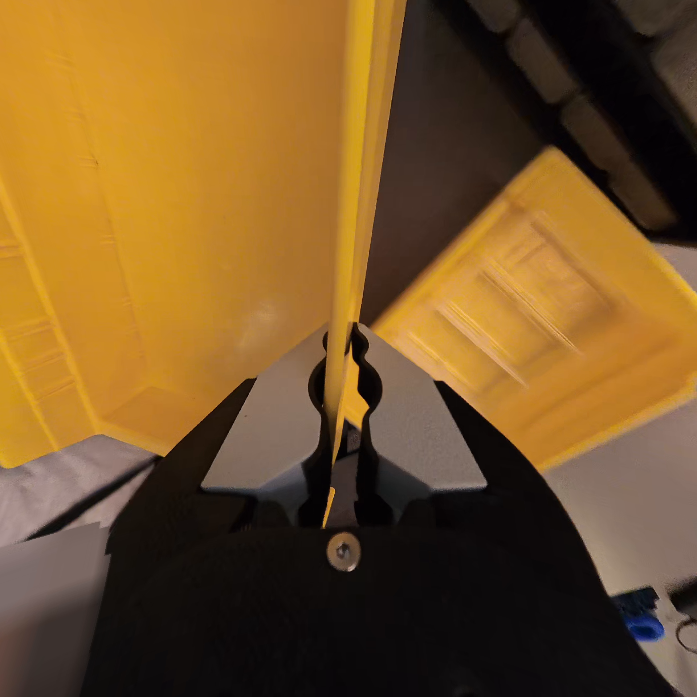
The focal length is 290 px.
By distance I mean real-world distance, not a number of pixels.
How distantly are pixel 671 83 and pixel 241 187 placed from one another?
0.692ft

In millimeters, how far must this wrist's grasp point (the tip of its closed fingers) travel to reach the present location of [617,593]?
673

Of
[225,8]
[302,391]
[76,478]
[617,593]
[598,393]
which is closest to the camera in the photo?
[302,391]

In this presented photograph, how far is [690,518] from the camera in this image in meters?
0.385

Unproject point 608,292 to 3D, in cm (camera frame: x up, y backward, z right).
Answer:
(5.4, -28.5, 25.4)

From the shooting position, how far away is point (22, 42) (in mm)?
146

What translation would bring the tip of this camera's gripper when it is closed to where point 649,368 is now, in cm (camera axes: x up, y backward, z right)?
(-3.0, -9.5, 25.7)

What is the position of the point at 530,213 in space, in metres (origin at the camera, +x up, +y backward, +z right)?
(0.126, -0.273, 0.170)

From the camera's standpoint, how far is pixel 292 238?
0.171 m

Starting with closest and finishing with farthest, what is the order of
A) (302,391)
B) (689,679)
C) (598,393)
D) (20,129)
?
(302,391), (20,129), (598,393), (689,679)

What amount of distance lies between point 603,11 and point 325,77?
0.455ft

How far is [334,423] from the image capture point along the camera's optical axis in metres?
0.108

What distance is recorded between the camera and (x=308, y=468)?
0.070 meters

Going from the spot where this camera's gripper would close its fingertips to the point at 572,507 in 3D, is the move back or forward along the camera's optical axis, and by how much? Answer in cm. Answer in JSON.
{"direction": "forward", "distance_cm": 25.9}

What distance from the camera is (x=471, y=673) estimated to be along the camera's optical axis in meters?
0.038

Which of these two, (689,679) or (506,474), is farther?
(689,679)

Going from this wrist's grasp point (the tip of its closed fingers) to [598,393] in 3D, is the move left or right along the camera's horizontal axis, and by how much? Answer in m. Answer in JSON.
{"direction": "right", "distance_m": 0.231}

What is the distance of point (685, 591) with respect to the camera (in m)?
0.476

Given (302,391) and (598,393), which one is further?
(598,393)

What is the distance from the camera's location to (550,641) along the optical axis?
1.60 inches

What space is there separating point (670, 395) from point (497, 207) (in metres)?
0.197

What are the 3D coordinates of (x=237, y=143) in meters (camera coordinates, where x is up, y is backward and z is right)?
(0.109, -0.155, -0.059)

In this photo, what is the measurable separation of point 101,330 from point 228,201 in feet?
0.450

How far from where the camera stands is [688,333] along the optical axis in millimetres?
228

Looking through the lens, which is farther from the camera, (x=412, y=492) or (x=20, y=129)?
(x=20, y=129)

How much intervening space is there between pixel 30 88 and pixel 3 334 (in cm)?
13.3

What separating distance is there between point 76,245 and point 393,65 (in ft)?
0.694
